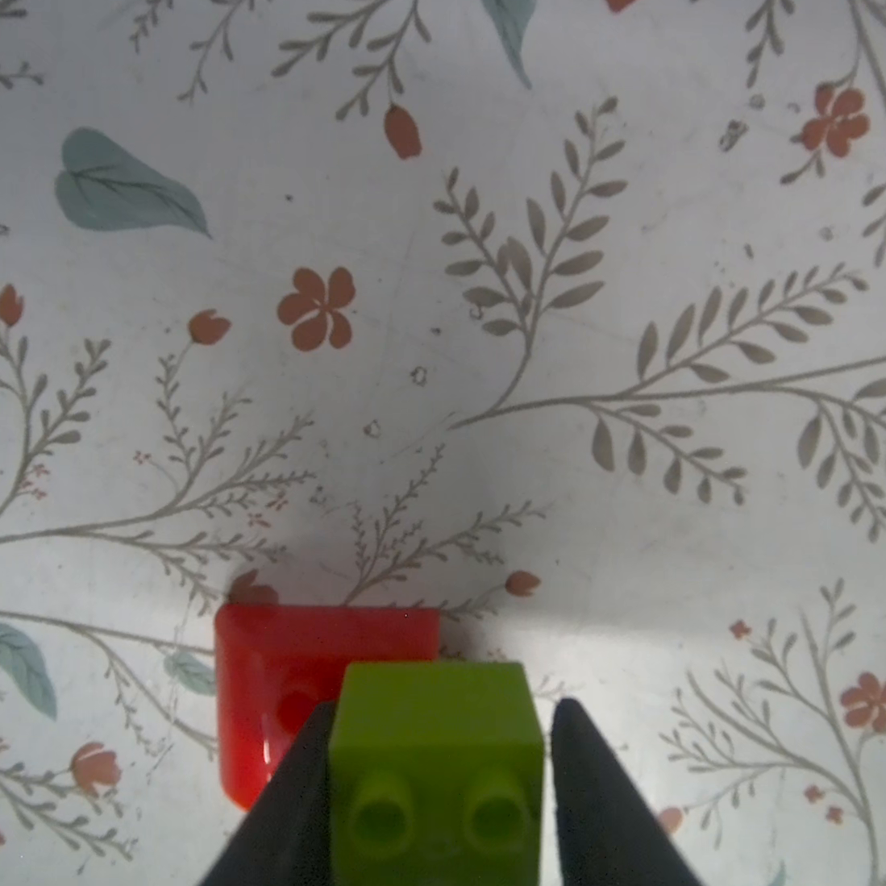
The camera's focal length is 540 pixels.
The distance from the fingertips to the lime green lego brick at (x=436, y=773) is 2.3 centimeters.
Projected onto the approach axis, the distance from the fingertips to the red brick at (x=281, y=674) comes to 1.0 centimeters.
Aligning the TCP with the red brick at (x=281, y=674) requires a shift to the left.
